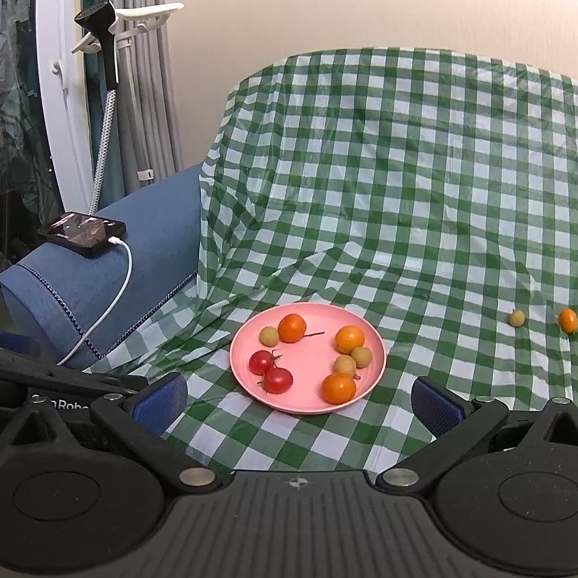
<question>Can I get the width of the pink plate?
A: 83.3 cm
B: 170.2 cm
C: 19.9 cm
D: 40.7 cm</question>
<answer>C</answer>
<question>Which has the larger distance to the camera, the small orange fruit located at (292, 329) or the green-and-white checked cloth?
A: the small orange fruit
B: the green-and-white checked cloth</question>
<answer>B</answer>
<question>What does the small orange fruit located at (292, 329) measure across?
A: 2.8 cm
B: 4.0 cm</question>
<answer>B</answer>
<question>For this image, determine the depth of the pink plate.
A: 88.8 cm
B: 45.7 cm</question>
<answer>B</answer>
